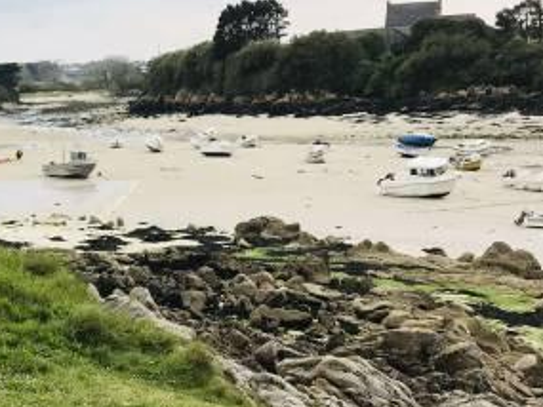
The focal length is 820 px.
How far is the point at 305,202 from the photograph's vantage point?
3986cm

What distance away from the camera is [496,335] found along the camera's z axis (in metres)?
16.8

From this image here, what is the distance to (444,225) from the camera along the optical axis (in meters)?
34.4

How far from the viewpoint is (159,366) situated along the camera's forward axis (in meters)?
10.0

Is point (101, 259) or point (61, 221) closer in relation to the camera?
point (101, 259)

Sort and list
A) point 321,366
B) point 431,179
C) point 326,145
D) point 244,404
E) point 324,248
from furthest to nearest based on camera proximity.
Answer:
point 326,145 → point 431,179 → point 324,248 → point 321,366 → point 244,404

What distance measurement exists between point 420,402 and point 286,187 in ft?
110

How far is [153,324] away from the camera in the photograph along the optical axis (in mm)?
11586

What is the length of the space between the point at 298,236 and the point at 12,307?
19.4m

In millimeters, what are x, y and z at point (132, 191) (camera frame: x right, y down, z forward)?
(-7396, -664, 42943)

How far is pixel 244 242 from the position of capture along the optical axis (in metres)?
29.0

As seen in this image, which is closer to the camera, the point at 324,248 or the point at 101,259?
the point at 101,259

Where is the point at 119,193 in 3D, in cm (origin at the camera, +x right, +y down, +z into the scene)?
(-798, -56, 4219)

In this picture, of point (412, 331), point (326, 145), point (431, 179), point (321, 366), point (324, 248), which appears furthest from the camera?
point (326, 145)

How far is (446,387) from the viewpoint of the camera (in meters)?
12.8

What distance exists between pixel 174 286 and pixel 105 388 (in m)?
10.8

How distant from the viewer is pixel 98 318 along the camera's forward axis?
35.6 feet

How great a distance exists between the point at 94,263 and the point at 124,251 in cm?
419

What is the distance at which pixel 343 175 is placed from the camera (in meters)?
49.7

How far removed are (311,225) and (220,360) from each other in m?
23.0

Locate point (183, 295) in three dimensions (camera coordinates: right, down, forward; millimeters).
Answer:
(-1945, 2056, 18002)

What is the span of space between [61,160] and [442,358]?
42.3 m

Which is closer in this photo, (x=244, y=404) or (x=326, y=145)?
(x=244, y=404)
